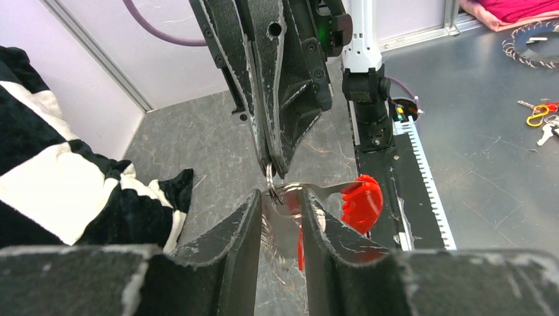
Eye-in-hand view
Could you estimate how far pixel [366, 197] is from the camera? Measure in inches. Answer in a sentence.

The camera is separated from pixel [366, 197] by 7.0 inches.

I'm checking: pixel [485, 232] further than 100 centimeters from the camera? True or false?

false

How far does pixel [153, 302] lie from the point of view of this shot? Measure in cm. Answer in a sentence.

From the lens, pixel [153, 302] is about 3.3 centimeters away.

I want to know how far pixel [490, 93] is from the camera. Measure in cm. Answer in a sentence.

From where the picture was taken, pixel [490, 93] is about 59.6 centimeters away.

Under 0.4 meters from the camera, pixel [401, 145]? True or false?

false

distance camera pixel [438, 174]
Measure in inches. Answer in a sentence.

The estimated depth of pixel [438, 174] from the camera is 20.5 inches.

